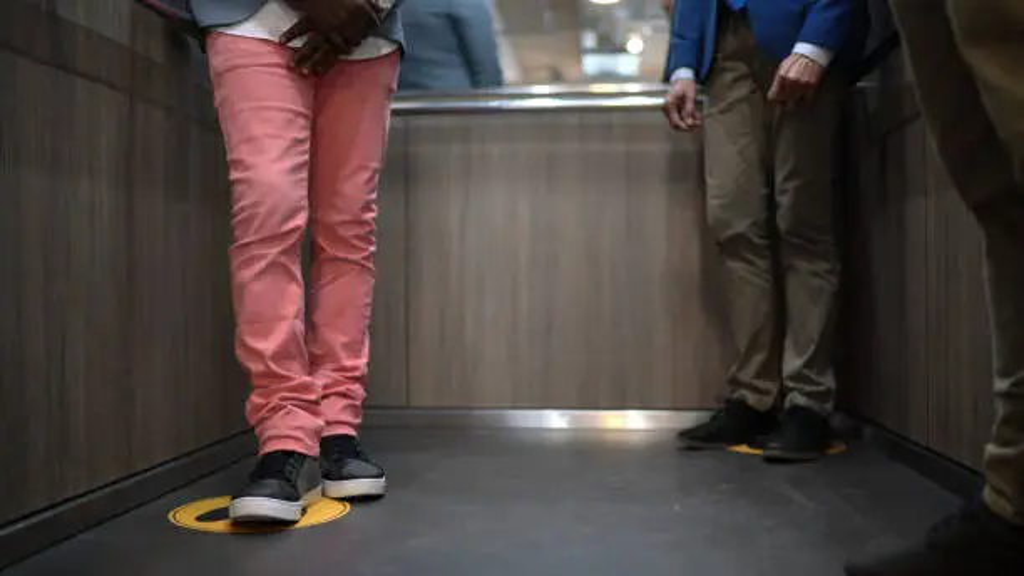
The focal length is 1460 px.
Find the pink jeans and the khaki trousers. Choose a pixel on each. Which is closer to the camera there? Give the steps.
Pink jeans: at (271, 218), depth ≈ 270.1 cm
Khaki trousers: at (775, 223), depth ≈ 346.6 cm
Compare the depths: 270.1 < 346.6
Answer: pink jeans
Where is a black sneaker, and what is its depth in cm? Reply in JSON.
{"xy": [728, 427], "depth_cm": 339.9}
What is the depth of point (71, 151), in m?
2.620
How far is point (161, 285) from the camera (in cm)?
293.8
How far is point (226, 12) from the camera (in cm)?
272.8
